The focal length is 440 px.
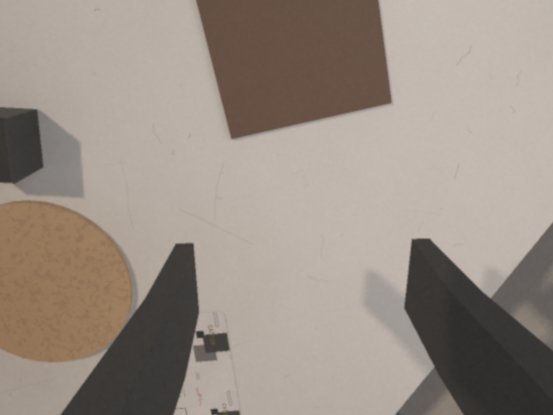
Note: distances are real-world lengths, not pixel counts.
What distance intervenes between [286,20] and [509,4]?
0.323 ft

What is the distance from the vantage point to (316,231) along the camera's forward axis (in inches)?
9.14

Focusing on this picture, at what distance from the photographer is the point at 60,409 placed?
0.268m

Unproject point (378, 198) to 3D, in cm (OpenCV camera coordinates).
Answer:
(5.2, -0.5, 22.7)

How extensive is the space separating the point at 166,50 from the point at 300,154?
0.261 ft

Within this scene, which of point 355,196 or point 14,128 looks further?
point 355,196

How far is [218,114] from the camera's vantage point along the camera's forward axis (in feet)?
0.685

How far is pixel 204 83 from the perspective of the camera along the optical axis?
0.204 m

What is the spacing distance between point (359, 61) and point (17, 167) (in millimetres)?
160

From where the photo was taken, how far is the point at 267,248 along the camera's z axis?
0.770 feet

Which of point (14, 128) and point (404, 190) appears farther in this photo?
point (404, 190)

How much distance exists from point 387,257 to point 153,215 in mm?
125

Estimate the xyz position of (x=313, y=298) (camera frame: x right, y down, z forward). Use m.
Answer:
(0.021, 0.050, 0.246)

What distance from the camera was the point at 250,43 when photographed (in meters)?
0.196

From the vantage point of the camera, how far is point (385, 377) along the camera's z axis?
26.6 centimetres

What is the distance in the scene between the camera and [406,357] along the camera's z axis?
0.860ft
